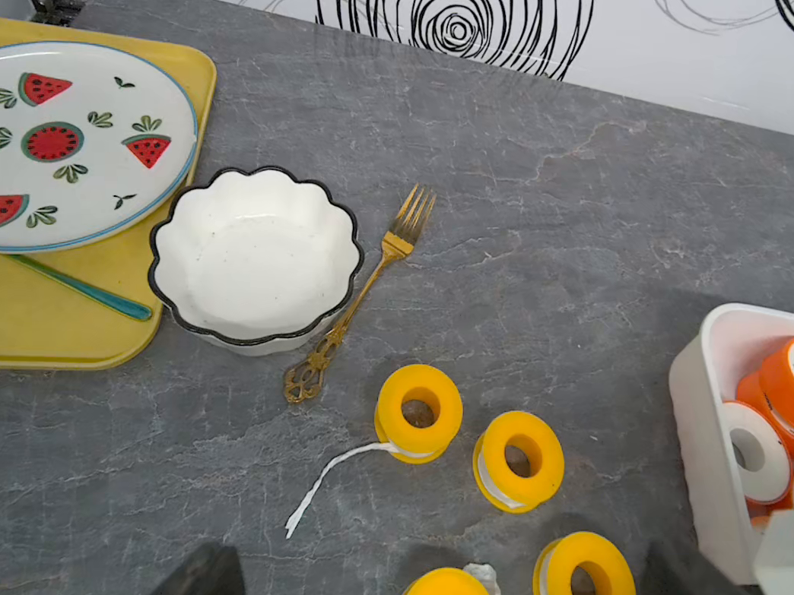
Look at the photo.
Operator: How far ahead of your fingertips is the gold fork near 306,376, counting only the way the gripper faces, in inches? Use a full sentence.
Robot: Along the tool axis, the gold fork near 306,376 sits beyond the tool tip by 9.0 in.
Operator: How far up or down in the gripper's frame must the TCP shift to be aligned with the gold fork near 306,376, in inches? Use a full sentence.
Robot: The gripper's vertical error to the gold fork near 306,376, expressed in its own frame, is 5.4 in down.
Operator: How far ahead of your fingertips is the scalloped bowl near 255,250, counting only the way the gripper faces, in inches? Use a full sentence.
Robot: Along the tool axis, the scalloped bowl near 255,250 sits beyond the tool tip by 11.7 in.
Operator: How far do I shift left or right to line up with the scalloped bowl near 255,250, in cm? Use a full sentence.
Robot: Lining my fingers up with the scalloped bowl near 255,250 takes a sideways move of 14.3 cm left.
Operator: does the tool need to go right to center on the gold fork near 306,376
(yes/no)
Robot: No
